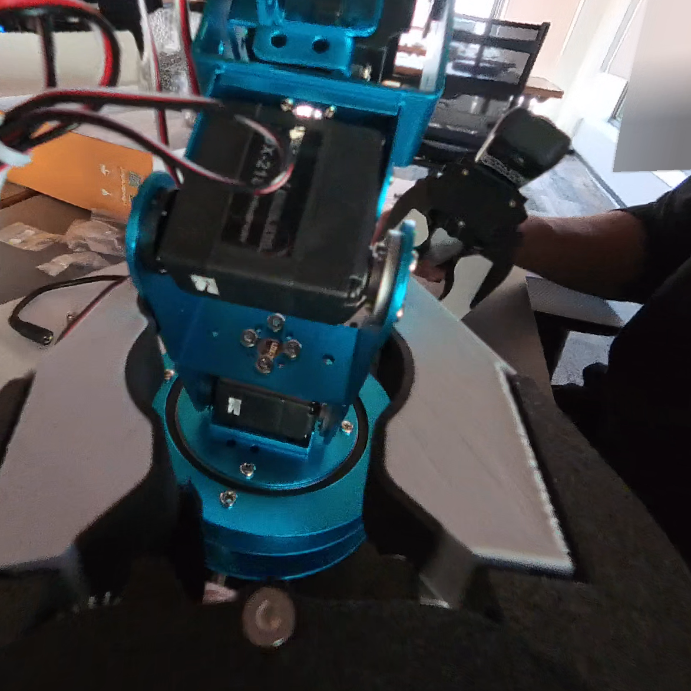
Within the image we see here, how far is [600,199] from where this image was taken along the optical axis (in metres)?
3.822

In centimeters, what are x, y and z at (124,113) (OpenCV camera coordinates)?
(-31.5, -33.0, 61.1)

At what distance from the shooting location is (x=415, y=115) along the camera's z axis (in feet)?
0.329

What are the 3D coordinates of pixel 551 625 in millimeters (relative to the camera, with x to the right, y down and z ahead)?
(23, 32, 61)

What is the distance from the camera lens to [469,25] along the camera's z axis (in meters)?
1.981

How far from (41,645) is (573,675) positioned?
2.19 inches

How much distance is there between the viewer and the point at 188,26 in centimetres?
10.9

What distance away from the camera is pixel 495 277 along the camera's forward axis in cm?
38.2

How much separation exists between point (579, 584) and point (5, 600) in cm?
7.0

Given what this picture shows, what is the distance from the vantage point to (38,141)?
79mm

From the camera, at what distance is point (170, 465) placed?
0.252ft

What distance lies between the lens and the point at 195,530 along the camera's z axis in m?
0.172

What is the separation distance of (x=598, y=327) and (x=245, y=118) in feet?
1.797

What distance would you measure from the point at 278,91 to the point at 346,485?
5.64 inches

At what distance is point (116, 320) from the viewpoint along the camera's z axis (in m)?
0.099

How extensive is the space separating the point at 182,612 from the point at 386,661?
2.2 cm

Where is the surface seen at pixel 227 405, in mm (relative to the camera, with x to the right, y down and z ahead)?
(-43, 21, 168)
